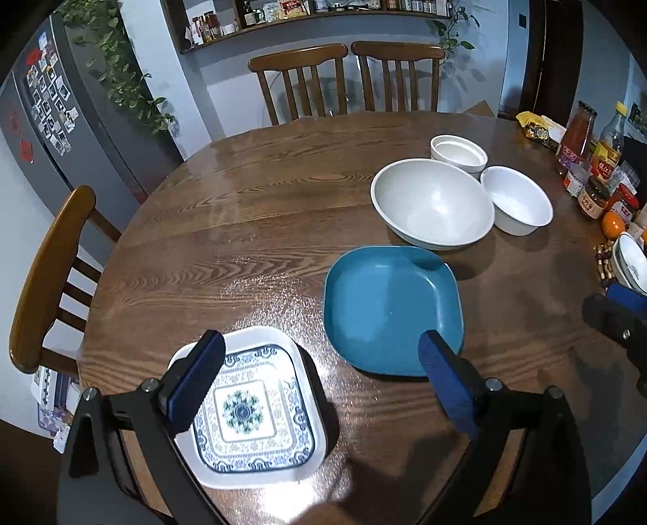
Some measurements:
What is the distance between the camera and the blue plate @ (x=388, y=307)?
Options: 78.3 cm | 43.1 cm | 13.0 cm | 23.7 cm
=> 23.7 cm
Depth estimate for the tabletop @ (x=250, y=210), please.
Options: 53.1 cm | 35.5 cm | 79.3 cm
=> 35.5 cm
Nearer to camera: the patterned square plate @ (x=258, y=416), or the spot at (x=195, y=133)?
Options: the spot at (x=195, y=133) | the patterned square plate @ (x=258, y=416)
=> the patterned square plate @ (x=258, y=416)
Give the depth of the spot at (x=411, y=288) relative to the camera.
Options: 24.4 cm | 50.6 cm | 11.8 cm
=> 24.4 cm
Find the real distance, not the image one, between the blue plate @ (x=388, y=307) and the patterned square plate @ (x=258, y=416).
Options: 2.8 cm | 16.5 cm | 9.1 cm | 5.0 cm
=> 16.5 cm
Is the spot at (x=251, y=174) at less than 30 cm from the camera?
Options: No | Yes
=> No
